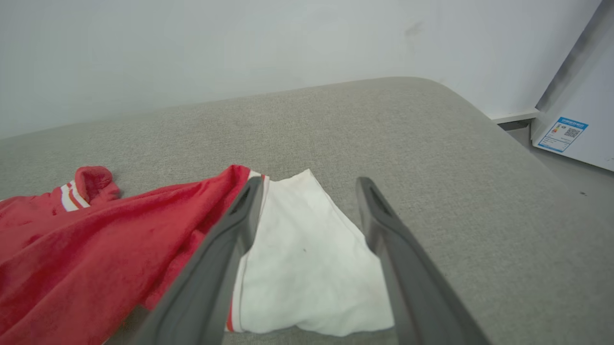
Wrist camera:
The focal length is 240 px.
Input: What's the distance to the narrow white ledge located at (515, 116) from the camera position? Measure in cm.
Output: 75.9 cm
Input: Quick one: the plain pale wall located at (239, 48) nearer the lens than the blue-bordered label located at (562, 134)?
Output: yes
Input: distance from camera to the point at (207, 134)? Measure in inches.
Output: 11.8 in
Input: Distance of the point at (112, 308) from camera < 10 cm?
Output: no
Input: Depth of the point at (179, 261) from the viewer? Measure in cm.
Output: 15.4 cm
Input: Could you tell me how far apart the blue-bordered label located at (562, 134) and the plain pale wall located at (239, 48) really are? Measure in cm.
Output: 92.1 cm
